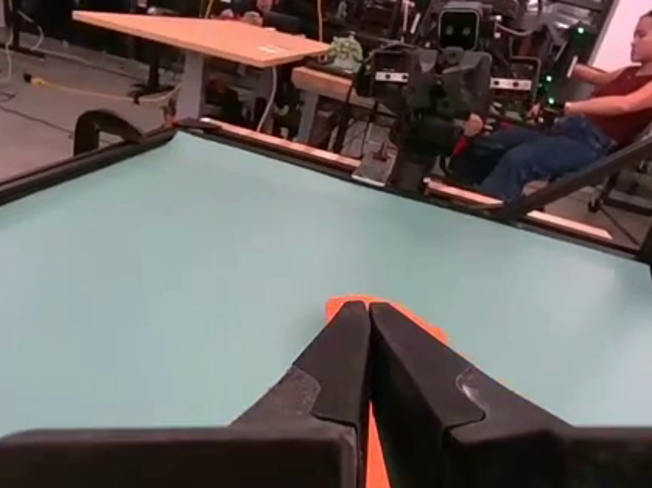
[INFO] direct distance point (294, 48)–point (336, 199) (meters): 1.827
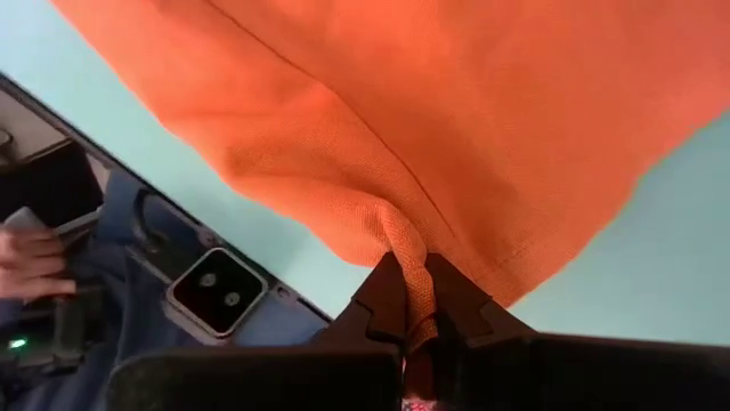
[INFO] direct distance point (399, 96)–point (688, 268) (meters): 0.113
